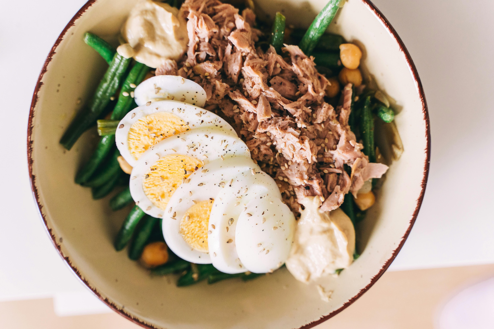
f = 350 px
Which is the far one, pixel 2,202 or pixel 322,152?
Pixel 2,202.
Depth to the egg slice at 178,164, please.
14.8 cm.
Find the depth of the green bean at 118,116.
15.6 cm.
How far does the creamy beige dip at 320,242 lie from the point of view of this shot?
15.2 cm.
